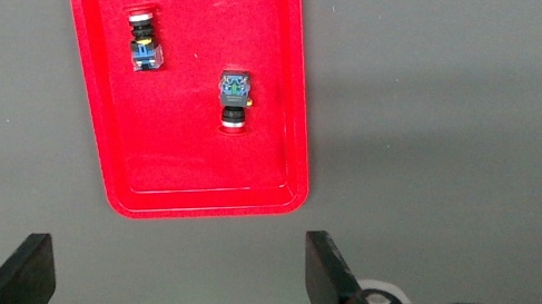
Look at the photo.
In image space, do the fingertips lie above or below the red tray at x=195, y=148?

below

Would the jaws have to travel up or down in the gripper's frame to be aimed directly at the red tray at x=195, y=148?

down

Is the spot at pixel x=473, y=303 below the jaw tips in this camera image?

yes

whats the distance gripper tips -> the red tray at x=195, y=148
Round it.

40 cm

